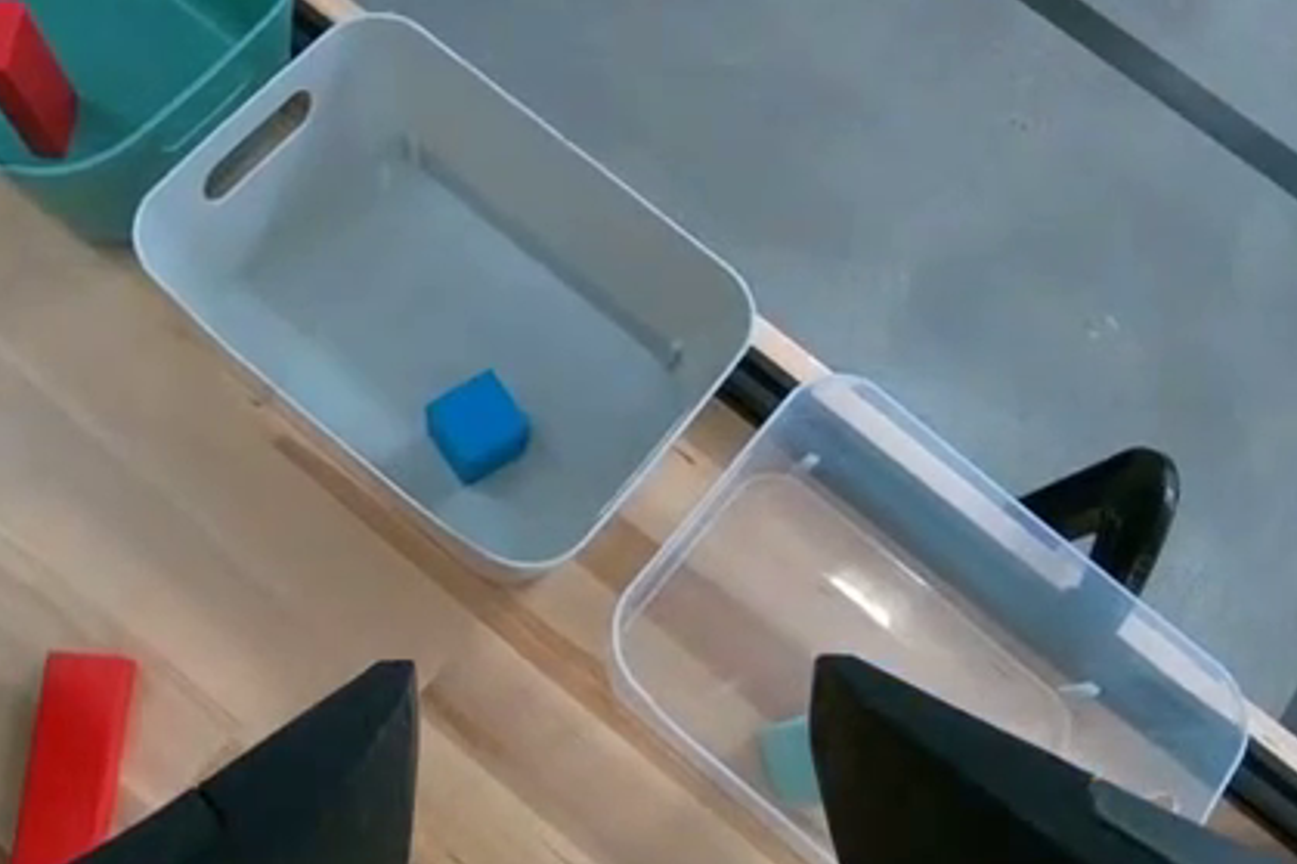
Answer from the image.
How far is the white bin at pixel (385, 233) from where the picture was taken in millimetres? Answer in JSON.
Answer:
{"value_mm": 449}
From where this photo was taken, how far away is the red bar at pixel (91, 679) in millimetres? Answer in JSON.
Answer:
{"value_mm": 374}
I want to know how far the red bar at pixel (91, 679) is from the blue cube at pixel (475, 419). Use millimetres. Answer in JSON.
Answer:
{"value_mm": 175}
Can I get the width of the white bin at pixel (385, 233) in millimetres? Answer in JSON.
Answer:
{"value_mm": 212}
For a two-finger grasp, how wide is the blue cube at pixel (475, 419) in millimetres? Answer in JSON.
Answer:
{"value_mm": 34}
